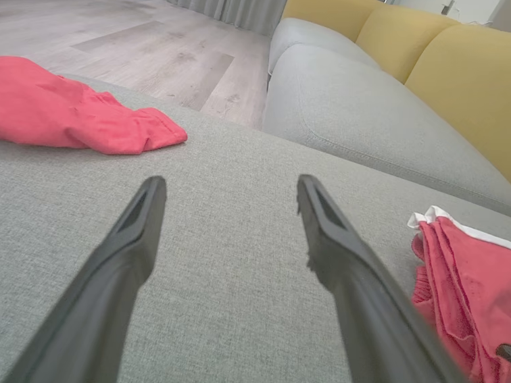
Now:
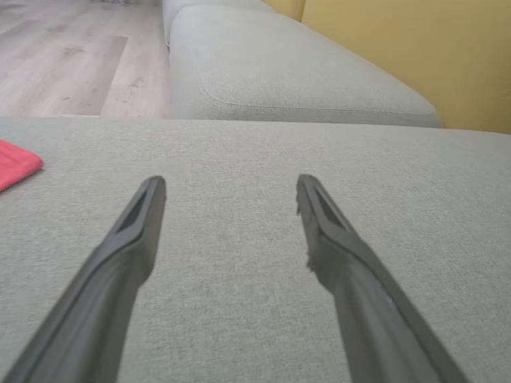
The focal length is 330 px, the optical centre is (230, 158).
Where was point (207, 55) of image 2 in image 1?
[312, 92]
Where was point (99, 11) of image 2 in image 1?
[214, 28]
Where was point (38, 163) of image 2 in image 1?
[184, 137]
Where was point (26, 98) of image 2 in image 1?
[139, 85]
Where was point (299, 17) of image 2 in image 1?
[403, 80]
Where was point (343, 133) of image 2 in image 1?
[428, 194]
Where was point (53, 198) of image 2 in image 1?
[192, 166]
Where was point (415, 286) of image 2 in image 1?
hidden
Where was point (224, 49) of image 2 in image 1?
[329, 91]
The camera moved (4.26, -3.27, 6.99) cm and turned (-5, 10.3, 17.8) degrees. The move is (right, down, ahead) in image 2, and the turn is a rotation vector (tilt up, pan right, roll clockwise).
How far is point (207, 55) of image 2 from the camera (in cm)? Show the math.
Match in image 1: (312, 92)
Lens distortion: small
Without the rotation = (312, 92) rotated by (5, -10.3, -17.8) degrees = (225, 51)
Parallax in x = 225 - 207 = 18 px
Pixels from centre = 225 - 230 = -5 px
Depth = (focal length × move right - pixels from centre × move ahead) / parallax = (330 × 4.26 - (-5) × 6.99) / 18 = (1405.8 - (-34.95)) / 18 = 1440.75 / 18 = 80.0 cm
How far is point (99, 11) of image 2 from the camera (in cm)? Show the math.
Match in image 1: (214, 28)
Lens distortion: small
Without the rotation = (214, 28) rotated by (5, -10.3, -17.8) degrees = (105, 10)
Parallax in x = 105 - 99 = 6 px, too small to triangulate
Estimated depth ≈ 282.7 cm
